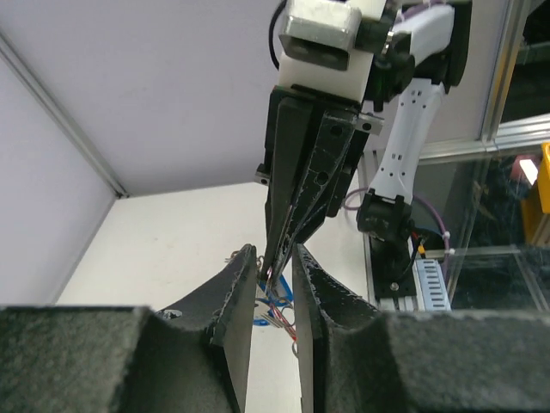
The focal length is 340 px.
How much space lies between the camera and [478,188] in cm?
70.7

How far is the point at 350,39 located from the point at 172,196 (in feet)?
2.704

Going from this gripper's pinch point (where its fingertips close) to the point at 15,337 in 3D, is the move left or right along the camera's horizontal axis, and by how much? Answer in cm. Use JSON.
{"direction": "left", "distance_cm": 2.5}

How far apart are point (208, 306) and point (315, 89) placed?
181mm

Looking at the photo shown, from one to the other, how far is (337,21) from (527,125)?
812 mm

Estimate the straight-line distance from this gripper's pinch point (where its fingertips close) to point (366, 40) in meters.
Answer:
0.125

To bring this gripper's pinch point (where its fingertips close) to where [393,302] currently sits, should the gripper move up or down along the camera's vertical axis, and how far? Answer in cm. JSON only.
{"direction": "down", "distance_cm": 14.0}

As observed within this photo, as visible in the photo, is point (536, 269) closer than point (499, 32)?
Yes

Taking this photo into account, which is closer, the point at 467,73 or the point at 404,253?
the point at 404,253

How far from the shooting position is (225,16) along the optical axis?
631mm

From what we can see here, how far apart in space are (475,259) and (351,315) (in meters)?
0.617

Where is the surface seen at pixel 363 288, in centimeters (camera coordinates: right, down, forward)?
(15.9, 14.1, 60.3)

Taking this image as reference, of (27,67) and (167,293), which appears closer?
(167,293)

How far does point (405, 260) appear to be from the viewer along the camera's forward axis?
60.4cm

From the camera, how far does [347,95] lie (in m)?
0.220

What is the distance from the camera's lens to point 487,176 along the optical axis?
716 mm

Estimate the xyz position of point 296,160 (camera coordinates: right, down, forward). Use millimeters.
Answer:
(14, -33, 229)

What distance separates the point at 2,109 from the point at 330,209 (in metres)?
0.822

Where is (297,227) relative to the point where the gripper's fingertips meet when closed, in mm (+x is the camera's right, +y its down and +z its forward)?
(15, -6, 84)

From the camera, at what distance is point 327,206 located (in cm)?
27.1

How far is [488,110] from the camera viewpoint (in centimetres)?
72.6

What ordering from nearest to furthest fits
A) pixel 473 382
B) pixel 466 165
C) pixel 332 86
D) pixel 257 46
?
pixel 473 382
pixel 332 86
pixel 257 46
pixel 466 165

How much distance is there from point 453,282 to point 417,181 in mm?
266

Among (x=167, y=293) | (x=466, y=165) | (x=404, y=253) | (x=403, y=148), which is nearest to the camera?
(x=403, y=148)

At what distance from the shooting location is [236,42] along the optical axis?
665mm

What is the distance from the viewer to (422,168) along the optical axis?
30.82 inches

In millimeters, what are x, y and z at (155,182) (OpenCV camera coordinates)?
(-362, -81, 1012)
